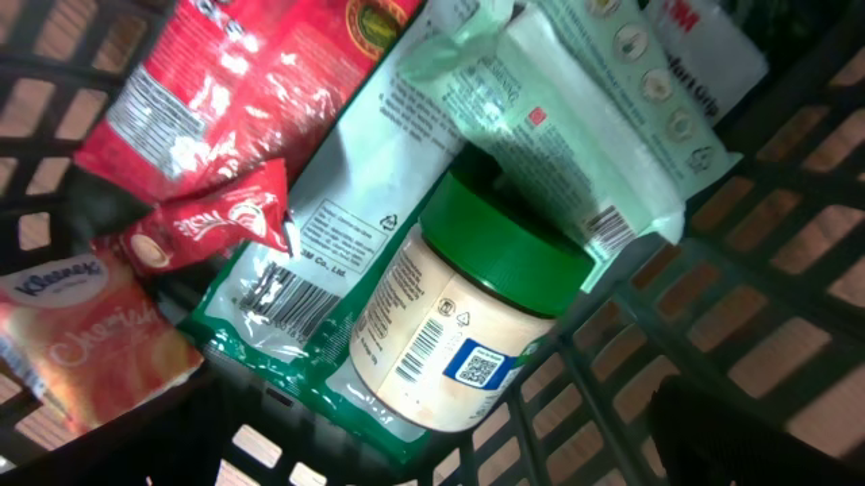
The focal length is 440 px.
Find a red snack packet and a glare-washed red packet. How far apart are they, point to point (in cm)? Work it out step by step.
Red snack packet: at (241, 87), depth ≈ 16.7 cm
Glare-washed red packet: at (196, 224), depth ≈ 17.0 cm
Difference across the image ≈ 5.6 cm
Depth difference = 17.0 - 16.7 = 0.3 cm
Straight-line distance = √(difference across the image² + depth difference²) = √(5.6² + 0.3²) = 5.6 cm
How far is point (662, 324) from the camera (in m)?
0.164
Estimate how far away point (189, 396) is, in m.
0.085
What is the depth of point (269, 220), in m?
0.148
